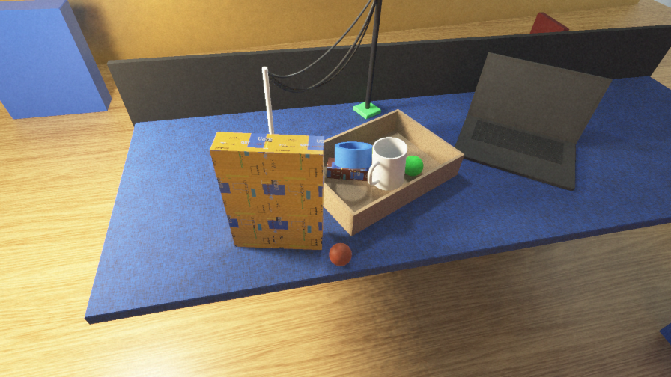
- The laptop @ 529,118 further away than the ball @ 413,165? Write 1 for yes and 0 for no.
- 1
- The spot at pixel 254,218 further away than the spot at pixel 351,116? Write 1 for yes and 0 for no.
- 0
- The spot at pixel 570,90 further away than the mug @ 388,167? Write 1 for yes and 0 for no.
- 1
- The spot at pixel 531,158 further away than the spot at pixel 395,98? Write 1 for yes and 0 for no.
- 0
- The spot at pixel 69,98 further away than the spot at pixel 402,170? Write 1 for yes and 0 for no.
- 1
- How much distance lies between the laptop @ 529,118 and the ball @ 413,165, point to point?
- Close to 46.5 centimetres.
